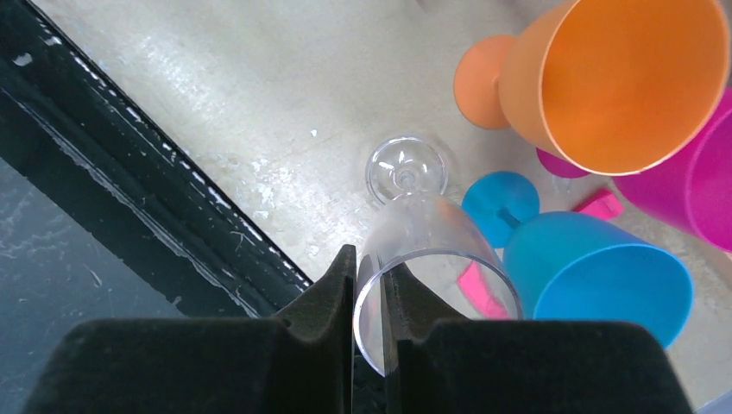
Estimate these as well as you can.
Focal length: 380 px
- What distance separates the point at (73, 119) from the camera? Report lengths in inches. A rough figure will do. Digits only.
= 12
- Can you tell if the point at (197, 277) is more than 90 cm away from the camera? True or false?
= False
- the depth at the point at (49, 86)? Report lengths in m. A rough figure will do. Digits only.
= 0.30
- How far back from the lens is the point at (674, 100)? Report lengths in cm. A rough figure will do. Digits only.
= 18
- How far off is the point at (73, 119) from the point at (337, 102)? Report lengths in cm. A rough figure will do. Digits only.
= 22
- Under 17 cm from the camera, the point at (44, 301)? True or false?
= False
